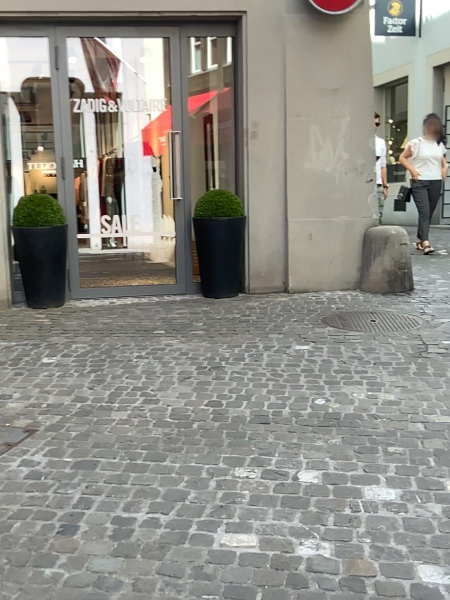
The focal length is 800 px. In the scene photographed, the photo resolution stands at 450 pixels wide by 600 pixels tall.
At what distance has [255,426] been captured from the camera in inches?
146

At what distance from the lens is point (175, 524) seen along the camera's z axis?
2785 millimetres

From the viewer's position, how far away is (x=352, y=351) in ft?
16.2

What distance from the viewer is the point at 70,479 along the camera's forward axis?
10.4ft

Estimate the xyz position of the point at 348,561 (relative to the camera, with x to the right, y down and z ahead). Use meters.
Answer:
(0.39, 0.83, 2.52)

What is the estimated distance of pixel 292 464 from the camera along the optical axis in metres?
3.29

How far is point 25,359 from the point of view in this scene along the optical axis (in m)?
4.82

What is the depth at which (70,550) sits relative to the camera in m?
2.60

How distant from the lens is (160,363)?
4715 millimetres

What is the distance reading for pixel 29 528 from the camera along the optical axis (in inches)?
109
